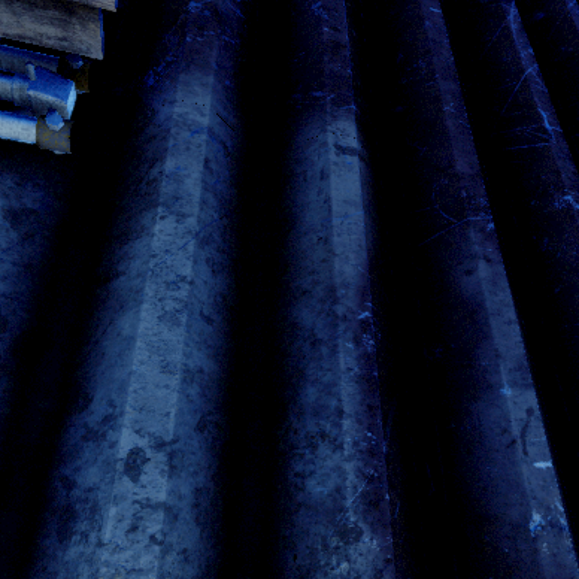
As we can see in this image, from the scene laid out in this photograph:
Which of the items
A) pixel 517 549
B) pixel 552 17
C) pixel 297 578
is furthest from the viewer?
pixel 552 17

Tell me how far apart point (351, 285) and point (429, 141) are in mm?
817

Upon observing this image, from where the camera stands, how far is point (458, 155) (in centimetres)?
173

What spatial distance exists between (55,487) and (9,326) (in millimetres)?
389

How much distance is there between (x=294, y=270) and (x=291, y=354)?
26 cm

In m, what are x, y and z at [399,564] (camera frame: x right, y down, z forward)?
(0.25, 0.62, 1.09)

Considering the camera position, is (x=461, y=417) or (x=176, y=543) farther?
(x=461, y=417)

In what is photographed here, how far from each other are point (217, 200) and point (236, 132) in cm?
34

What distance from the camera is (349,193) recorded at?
4.96 ft

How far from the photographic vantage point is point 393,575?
3.46ft

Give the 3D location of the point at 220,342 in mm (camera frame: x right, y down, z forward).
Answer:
(-177, 137, 1285)

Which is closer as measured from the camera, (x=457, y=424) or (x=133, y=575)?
(x=133, y=575)

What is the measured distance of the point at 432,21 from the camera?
2.10 meters

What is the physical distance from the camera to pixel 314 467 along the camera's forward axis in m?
1.17

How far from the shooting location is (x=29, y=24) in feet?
3.70

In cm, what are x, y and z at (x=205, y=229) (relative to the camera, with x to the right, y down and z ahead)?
(-23, -17, 135)

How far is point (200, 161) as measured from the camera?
1.42 m

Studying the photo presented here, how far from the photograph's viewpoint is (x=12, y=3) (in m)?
1.08

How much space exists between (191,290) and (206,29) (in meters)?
1.02

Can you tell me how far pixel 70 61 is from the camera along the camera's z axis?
1256mm

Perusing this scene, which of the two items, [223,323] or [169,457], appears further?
[223,323]

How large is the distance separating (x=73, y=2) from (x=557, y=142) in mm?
1843

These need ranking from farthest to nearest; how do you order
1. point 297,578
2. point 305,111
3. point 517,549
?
point 305,111 → point 517,549 → point 297,578
